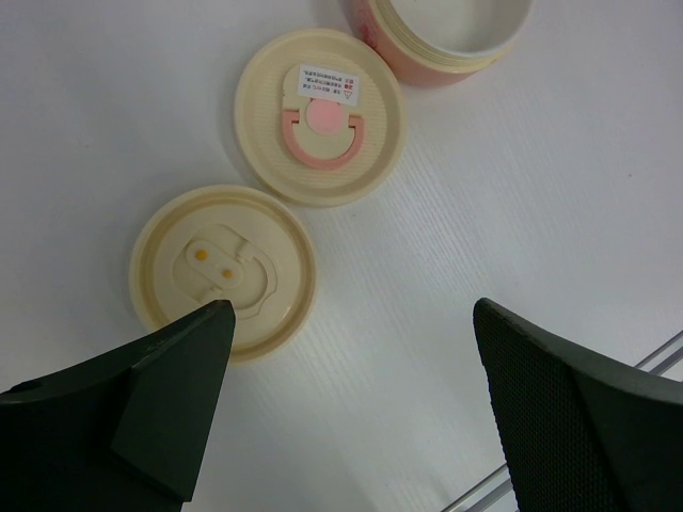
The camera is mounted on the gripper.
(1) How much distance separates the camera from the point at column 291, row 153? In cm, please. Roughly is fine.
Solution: It's about 27cm away.
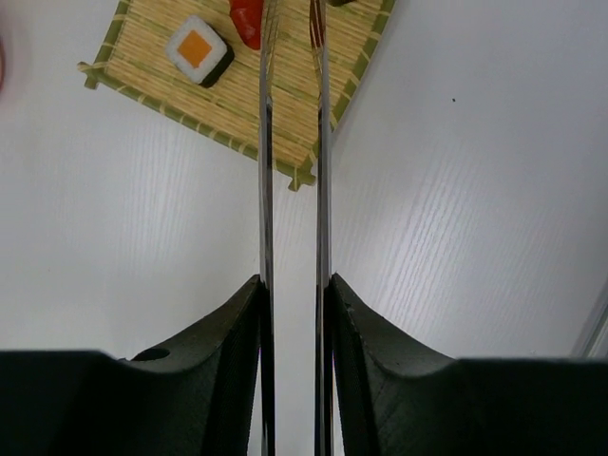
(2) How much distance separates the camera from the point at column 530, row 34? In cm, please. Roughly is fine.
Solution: It's about 26cm away.
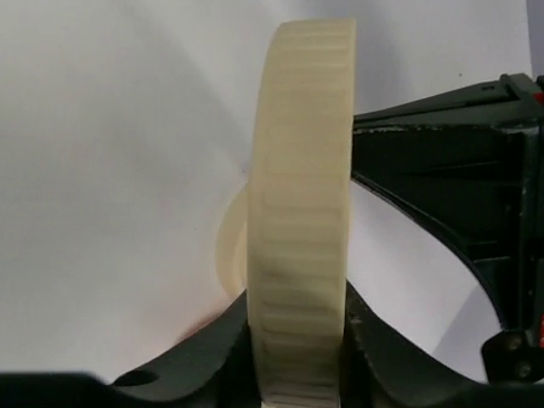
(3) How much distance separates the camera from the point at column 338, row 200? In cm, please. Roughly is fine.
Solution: It's about 10cm away.
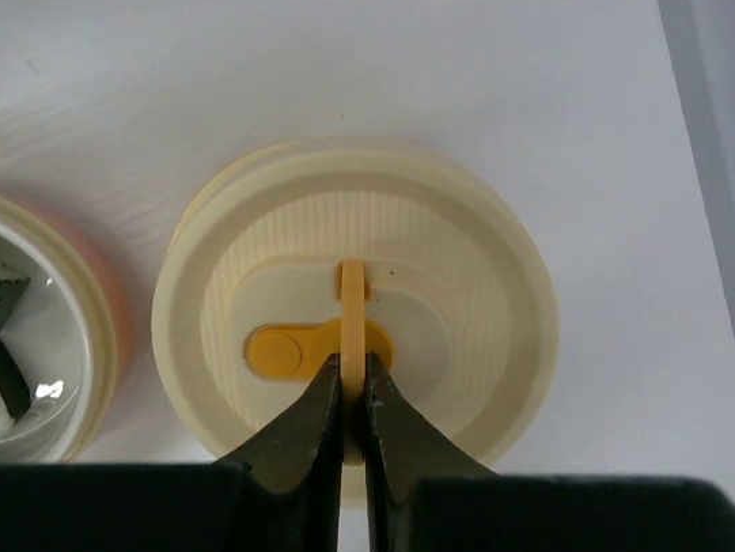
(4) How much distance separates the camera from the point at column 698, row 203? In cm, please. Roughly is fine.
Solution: It's about 29cm away.
